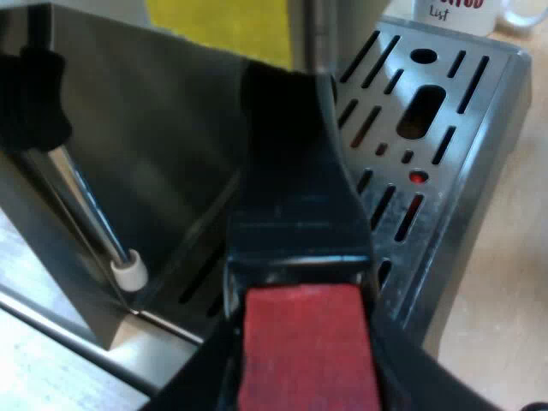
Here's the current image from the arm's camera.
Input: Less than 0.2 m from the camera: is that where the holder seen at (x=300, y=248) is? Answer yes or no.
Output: Yes.
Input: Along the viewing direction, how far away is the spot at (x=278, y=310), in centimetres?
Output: 8.3 cm.
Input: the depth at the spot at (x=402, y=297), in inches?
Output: 9.6 in.
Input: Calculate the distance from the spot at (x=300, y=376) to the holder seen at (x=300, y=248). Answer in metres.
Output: 0.021 m.
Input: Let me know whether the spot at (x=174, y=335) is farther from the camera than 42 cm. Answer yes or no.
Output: No.
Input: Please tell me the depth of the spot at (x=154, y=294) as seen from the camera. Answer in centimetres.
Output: 25.2 cm.
